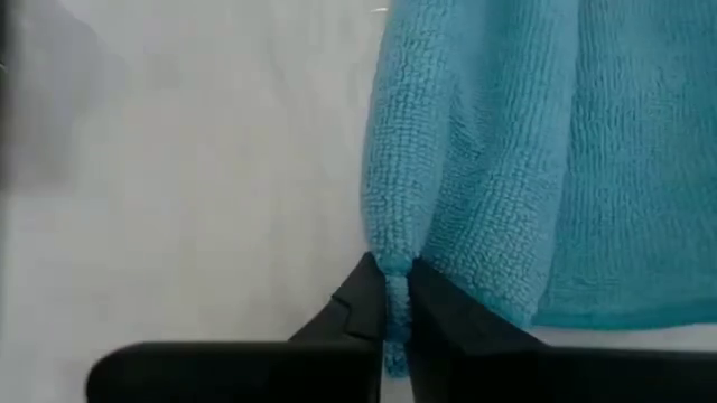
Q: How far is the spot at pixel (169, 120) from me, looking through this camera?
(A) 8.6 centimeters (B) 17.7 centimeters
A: B
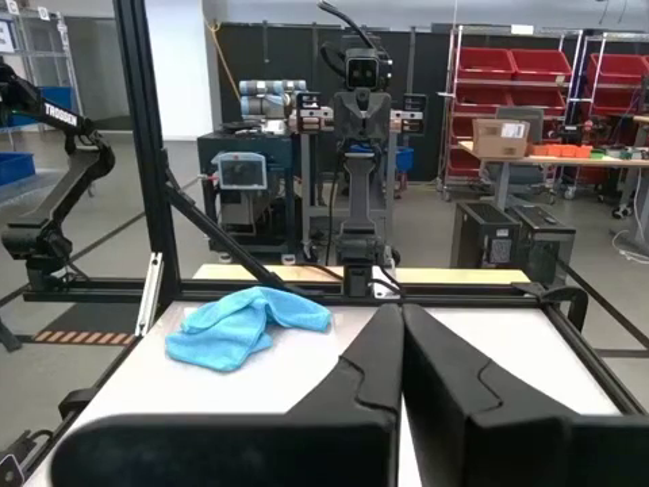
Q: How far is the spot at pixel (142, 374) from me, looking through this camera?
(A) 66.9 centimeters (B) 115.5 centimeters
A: A
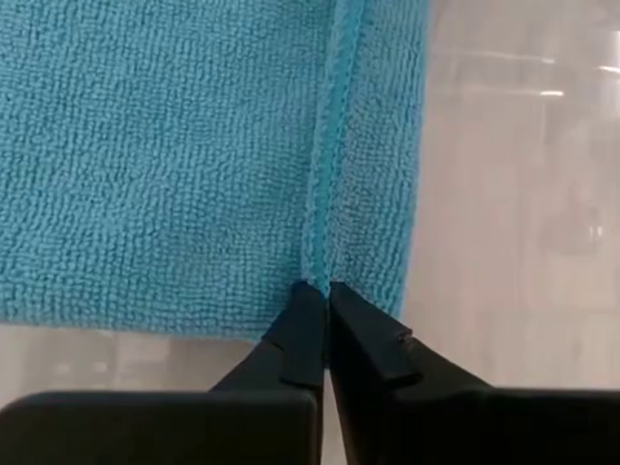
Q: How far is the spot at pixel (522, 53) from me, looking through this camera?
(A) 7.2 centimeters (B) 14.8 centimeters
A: B
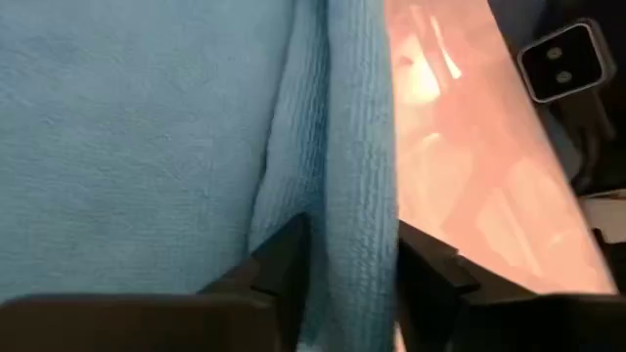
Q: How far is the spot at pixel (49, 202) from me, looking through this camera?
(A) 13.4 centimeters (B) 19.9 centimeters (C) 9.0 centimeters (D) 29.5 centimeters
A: C
